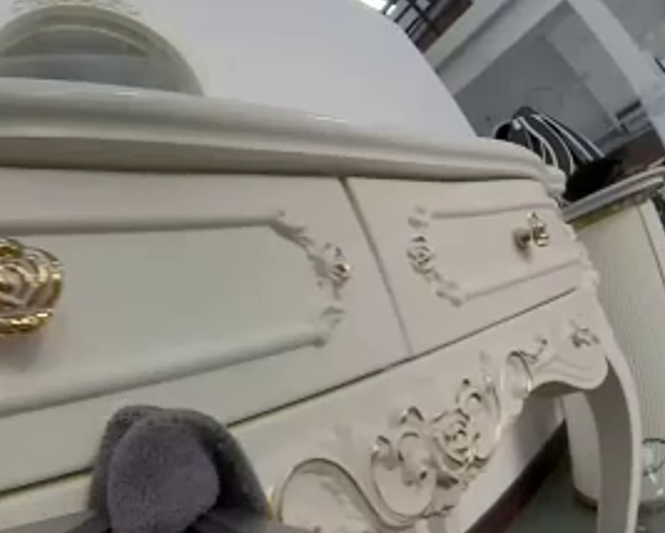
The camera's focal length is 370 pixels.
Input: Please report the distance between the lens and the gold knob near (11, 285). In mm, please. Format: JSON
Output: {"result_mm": 75}
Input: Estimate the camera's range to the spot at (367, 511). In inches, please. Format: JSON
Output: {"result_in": 6.3}
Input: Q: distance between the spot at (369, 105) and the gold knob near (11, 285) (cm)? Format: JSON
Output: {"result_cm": 130.4}
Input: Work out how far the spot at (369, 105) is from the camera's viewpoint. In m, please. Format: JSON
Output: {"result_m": 1.257}
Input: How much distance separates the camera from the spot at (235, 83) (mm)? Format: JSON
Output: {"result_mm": 856}
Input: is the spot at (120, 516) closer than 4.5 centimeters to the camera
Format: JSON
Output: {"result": false}
